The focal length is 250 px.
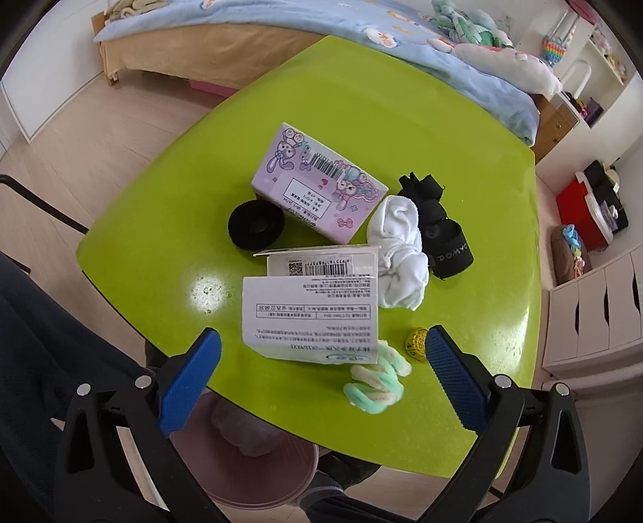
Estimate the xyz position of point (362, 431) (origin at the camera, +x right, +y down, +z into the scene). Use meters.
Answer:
(0.026, 0.110, 0.130)

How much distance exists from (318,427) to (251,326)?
79 millimetres

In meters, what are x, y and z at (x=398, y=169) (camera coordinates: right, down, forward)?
(0.073, -0.088, 0.219)

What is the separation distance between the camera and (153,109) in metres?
0.70

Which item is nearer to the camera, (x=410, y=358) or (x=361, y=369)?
(x=361, y=369)

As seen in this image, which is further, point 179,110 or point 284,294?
point 179,110

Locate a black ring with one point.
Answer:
(255, 227)

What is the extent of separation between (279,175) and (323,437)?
156 mm

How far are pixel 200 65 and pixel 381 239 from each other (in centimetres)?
85.2

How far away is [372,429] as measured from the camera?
0.13 metres

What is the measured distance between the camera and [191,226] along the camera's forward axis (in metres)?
0.16

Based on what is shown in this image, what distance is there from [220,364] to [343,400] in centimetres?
7.8

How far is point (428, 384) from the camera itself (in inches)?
5.87

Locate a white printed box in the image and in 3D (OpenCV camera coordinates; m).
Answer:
[314, 310], at (-0.003, 0.022, 0.107)

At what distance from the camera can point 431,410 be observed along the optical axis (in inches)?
5.58

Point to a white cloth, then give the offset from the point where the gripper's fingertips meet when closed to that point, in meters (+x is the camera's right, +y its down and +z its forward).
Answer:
(402, 258), offset (0.047, -0.038, 0.012)

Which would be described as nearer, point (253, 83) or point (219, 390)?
point (219, 390)

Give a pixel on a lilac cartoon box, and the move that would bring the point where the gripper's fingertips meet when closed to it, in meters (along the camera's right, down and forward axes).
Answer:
[318,185], offset (-0.003, -0.075, -0.007)

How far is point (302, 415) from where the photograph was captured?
12.9 centimetres

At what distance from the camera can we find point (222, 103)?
0.23 m

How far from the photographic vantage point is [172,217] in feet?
0.52
